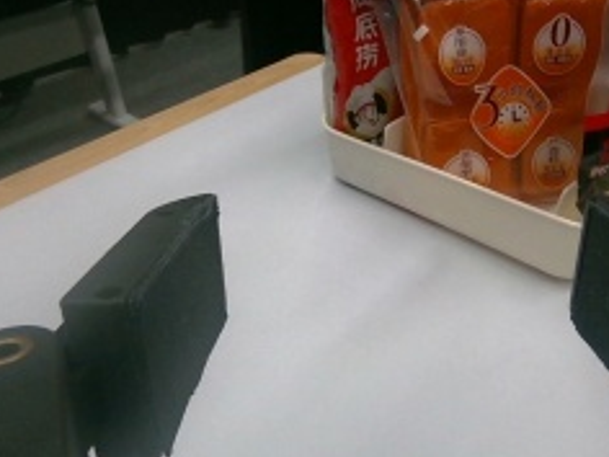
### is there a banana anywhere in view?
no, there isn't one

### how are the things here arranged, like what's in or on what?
the orange pack and the red packet are in the cream tray, which is on the white tabletop.

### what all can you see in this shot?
there's a white table with a wooden edge, a cream tray, an orange pack, a red packet and dark gripper fingers.

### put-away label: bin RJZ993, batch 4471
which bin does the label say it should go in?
bin RJZ993

### What is the distance between the camera and the orange bag at (504, 89)?
around 37 centimeters

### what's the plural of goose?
geese

